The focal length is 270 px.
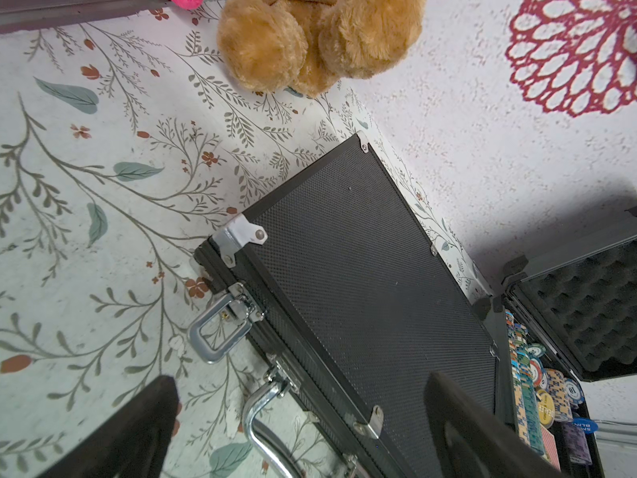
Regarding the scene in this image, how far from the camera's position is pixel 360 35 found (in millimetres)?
198

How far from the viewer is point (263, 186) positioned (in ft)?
0.830

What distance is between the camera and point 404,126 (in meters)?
0.456

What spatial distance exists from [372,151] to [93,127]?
0.237 metres

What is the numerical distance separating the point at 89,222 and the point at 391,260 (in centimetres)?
22.7

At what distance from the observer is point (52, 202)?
15.1 centimetres

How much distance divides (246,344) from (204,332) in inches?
1.27

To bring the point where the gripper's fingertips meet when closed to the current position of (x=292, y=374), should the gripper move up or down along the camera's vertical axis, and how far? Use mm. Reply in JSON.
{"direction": "down", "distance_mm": 37}

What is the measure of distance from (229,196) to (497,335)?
401 mm

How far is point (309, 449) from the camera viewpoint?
0.202 m

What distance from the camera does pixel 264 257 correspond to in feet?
0.522

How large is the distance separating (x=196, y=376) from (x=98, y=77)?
0.212 meters

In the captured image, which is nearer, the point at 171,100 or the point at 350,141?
the point at 171,100

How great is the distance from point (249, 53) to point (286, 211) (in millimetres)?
117

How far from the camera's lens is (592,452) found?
0.461m

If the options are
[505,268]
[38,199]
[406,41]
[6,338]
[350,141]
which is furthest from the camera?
[505,268]

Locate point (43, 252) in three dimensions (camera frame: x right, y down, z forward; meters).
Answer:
(-0.153, 0.007, 0.142)

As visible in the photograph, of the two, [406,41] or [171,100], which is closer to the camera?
[406,41]

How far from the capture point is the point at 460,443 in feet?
0.267

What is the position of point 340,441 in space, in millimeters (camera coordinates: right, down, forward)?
(15, 139, 197)

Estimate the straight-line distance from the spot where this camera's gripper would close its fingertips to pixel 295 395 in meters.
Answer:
0.127

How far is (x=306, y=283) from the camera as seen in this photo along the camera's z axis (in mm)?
175

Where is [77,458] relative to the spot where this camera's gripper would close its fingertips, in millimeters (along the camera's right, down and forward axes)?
(-50, -3, -37)

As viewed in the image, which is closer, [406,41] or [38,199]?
[38,199]

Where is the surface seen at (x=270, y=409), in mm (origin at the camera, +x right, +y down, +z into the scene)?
(-36, 116, 193)

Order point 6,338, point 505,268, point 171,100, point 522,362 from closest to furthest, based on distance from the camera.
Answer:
point 6,338, point 171,100, point 522,362, point 505,268

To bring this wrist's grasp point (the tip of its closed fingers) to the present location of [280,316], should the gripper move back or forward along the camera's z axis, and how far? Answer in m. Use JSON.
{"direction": "forward", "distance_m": 0.069}
